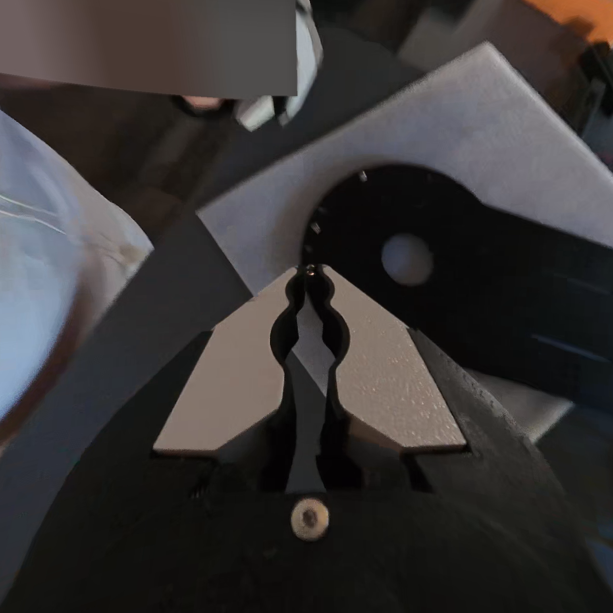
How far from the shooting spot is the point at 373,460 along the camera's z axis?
0.07 metres

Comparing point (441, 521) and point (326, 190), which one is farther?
point (326, 190)

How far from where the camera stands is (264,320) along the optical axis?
10.0 cm

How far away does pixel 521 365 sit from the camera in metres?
0.23

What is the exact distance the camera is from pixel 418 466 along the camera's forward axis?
2.44 inches

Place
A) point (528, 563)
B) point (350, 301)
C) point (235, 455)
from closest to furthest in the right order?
point (528, 563)
point (235, 455)
point (350, 301)

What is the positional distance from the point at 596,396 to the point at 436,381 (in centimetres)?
24.2

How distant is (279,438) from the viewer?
0.07 metres

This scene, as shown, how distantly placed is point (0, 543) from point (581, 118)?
1.06 metres

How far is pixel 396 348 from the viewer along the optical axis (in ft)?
0.29

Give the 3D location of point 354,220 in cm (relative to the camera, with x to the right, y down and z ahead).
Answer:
(3.7, -6.6, 23.8)

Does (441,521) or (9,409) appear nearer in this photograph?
(441,521)

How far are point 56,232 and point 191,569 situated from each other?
0.26 meters

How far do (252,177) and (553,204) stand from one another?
250 mm

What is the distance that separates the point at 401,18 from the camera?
1.60 metres

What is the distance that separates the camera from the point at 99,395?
0.717 feet

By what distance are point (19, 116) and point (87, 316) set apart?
1750mm

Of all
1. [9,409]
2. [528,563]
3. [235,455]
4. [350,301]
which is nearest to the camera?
[528,563]

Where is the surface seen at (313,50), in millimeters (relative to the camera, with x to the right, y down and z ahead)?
(5, -155, 187)

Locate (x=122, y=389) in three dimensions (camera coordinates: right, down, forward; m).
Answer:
(-0.121, 0.055, 0.220)

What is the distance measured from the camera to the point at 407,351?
8.7 cm

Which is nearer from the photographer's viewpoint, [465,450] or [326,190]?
[465,450]
